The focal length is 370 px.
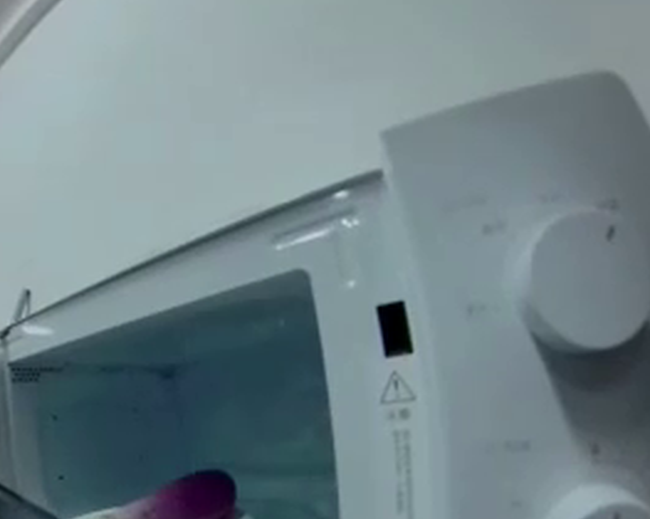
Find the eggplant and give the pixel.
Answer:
(174, 510)

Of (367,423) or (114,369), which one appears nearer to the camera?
(367,423)

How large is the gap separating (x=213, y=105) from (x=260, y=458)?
0.612m

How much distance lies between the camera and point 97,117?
80.8 cm

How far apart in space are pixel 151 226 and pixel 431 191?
2.041ft

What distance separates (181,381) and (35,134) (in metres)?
0.967

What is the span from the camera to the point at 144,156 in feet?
2.343

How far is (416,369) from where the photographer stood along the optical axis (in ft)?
0.504

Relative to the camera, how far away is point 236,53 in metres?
0.710

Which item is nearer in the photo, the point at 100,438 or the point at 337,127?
the point at 100,438

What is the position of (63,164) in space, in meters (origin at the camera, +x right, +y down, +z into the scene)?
(-0.631, -0.286, 0.816)

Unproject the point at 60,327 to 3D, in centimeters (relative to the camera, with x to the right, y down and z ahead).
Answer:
(-18.4, 4.1, 21.7)

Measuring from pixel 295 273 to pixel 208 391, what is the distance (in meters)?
0.333

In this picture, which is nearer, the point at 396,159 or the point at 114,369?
the point at 396,159

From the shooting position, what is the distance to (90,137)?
0.801 m

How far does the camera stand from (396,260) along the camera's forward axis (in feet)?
0.543

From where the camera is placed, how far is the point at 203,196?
640 mm

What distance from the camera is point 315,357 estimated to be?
424 millimetres
